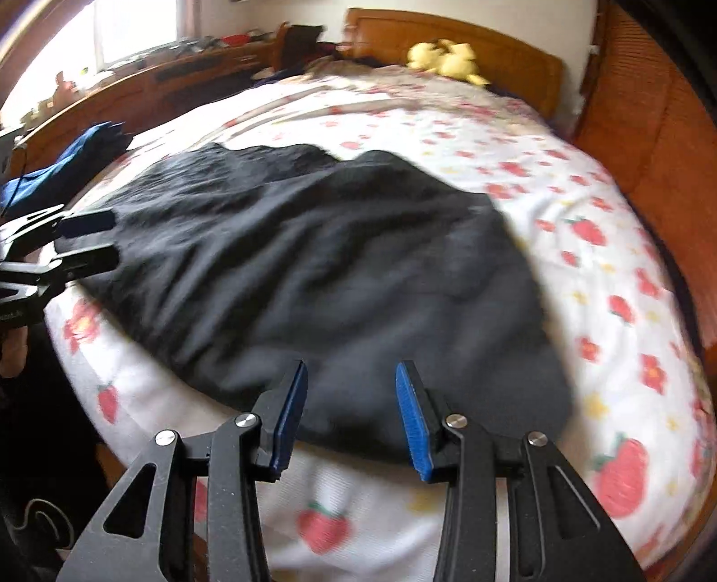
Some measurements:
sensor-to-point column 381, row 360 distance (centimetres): 15.8
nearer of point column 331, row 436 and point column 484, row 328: point column 331, row 436
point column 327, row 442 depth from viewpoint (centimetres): 13.7
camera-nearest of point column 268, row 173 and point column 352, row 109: point column 268, row 173
